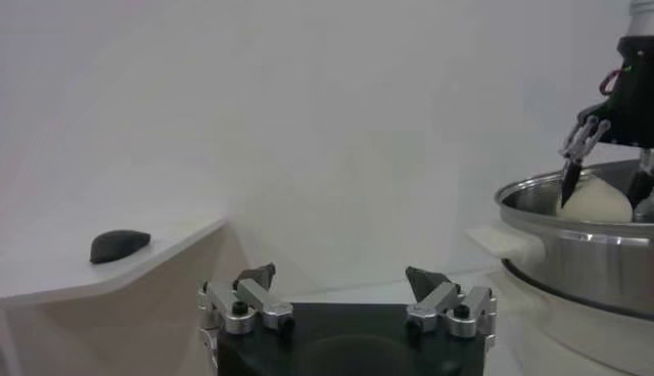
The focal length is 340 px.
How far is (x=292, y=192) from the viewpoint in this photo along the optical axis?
713 mm

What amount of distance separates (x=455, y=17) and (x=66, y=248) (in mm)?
973

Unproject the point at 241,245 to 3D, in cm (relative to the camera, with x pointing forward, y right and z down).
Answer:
(74.6, -19.3, 12.5)

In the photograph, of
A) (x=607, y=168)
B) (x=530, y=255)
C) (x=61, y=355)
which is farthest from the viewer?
(x=61, y=355)

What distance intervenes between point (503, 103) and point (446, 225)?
0.866 ft

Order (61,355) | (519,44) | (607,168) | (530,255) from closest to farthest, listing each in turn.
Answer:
(530,255)
(607,168)
(519,44)
(61,355)

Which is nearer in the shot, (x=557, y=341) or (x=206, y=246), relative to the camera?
(x=557, y=341)

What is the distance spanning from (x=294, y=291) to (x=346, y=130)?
0.38 metres

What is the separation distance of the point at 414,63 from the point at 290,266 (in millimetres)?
492

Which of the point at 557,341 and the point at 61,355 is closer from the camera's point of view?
the point at 557,341

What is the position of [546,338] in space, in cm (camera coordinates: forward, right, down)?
(34.5, 22.5, 15.4)

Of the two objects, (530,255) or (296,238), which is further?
(296,238)

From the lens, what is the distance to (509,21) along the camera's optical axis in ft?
2.03

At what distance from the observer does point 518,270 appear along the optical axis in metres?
0.36

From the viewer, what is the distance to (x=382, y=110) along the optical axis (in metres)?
0.67

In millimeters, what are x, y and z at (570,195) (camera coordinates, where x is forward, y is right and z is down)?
(417, 303, 8)

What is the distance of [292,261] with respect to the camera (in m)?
0.75

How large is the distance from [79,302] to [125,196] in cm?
31.3

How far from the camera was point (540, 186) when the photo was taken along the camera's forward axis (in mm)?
450

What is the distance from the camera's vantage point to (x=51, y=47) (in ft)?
2.23

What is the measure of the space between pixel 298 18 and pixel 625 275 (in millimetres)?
621

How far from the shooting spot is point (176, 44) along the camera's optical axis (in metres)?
0.67

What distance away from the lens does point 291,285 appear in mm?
759
